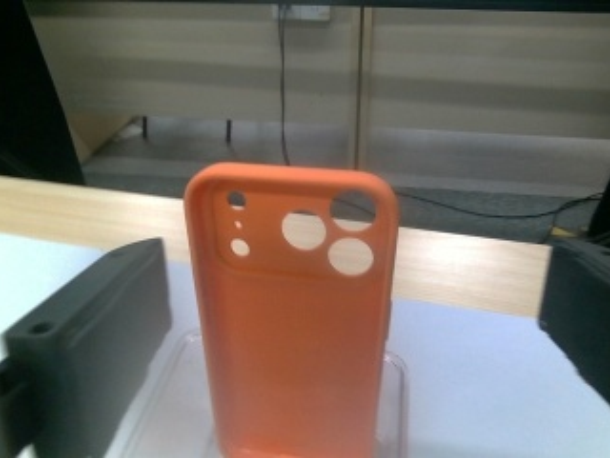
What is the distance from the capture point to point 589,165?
5.314 ft

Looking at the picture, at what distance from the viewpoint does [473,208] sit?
1498 millimetres

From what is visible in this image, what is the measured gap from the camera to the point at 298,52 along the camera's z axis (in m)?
1.256

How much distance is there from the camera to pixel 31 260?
1.083ft

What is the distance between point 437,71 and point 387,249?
1241 mm

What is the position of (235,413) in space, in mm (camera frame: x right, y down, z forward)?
(-33, 86, 194)

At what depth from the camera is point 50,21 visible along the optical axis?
134.8 cm

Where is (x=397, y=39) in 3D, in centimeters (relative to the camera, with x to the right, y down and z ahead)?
(26.9, -55.1, 119.0)

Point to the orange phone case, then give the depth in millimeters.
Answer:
(296, 315), 165 millimeters

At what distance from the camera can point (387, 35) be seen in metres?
1.188

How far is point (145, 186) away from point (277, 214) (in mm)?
1663

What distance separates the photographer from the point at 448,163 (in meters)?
1.674

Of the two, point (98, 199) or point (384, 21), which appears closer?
point (98, 199)

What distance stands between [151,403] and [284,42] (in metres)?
1.207

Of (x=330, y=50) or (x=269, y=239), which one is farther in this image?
(x=330, y=50)

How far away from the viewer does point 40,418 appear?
6.2 cm

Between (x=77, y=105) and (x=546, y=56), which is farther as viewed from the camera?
(x=77, y=105)

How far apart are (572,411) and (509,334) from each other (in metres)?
0.053
